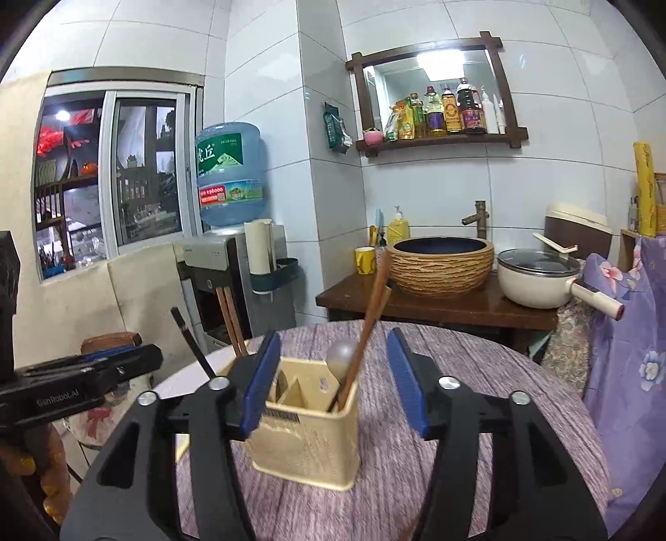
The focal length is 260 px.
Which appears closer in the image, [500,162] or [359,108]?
[500,162]

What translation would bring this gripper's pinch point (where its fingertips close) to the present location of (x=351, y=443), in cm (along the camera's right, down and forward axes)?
(1.6, 13.8, 8.3)

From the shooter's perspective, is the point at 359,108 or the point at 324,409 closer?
the point at 324,409

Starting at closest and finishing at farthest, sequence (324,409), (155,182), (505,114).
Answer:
(324,409), (505,114), (155,182)

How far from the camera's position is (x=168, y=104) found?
2.640 feet

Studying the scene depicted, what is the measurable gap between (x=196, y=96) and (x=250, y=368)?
4.297ft

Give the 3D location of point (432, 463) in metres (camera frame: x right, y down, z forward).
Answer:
(0.122, 0.243, 0.233)

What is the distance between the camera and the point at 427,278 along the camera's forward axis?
710 mm

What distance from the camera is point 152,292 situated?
821mm

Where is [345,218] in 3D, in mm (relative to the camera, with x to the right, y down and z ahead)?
(49, -212, 1060)

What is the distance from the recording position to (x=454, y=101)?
78.2 cm

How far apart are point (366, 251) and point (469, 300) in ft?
1.65

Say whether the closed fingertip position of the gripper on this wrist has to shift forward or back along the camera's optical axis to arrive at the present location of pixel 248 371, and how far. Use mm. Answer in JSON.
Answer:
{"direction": "back", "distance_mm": 41}

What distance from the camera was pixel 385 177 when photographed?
44.24 inches

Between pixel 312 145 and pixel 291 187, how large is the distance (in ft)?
0.58

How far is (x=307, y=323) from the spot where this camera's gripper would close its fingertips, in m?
0.95

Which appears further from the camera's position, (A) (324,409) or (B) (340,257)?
(B) (340,257)

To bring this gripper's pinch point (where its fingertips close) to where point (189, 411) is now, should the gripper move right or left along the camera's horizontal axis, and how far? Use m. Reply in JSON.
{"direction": "left", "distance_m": 0.047}

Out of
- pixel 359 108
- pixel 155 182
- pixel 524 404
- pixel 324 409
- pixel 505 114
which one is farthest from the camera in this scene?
pixel 359 108

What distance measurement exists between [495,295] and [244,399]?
0.82 meters

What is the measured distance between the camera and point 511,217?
34.02 inches

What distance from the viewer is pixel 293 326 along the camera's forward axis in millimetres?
1070

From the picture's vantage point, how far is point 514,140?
731 millimetres

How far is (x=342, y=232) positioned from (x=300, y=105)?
53.9 cm

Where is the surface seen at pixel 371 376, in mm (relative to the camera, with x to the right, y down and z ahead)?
(69, 197, 436)

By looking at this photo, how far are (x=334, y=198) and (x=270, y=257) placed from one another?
0.37 meters

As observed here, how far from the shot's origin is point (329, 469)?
0.680 feet
